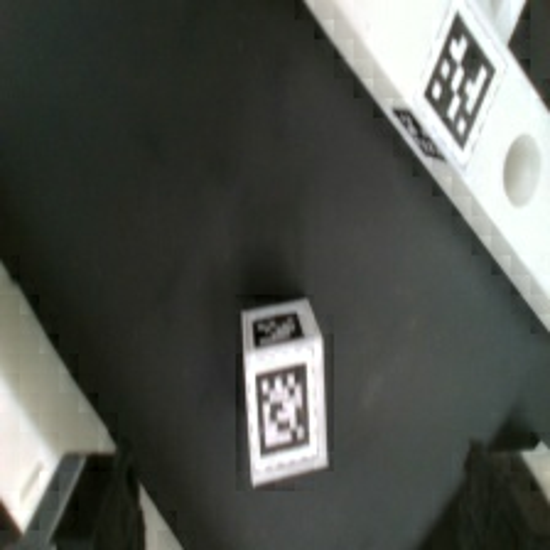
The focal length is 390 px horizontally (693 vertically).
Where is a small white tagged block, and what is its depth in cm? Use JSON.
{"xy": [283, 342], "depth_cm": 15.0}
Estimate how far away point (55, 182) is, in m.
0.157
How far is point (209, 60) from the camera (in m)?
0.157
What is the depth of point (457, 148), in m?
0.144
